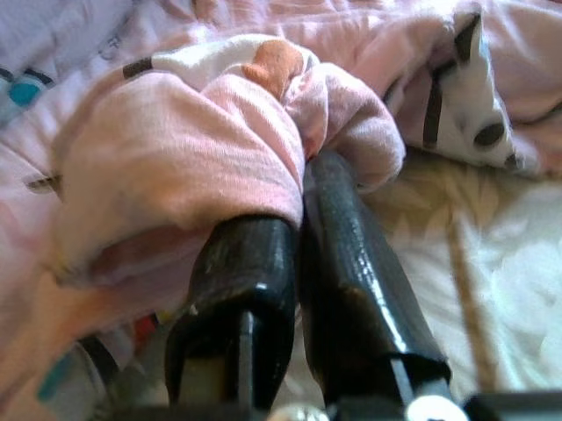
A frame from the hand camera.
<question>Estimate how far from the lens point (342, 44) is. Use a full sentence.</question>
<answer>Seen from the camera, point (342, 44) lies at a depth of 8.7 in.</answer>
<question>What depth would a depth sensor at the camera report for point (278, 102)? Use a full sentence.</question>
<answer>The distance from the camera to point (278, 102) comes out to 3.5 in.</answer>
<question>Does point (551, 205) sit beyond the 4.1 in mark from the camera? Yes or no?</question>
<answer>yes</answer>
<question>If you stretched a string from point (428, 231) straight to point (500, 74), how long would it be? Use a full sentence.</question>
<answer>The real-world distance between point (428, 231) and point (500, 74) is approximately 4.5 in.</answer>
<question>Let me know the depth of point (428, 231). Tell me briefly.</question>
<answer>The depth of point (428, 231) is 9.5 in.</answer>
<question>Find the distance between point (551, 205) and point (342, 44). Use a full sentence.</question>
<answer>The direct distance between point (551, 205) and point (342, 44) works out to 7.3 in.</answer>
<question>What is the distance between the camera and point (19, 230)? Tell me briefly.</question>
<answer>The image puts point (19, 230) at a depth of 9.4 in.</answer>
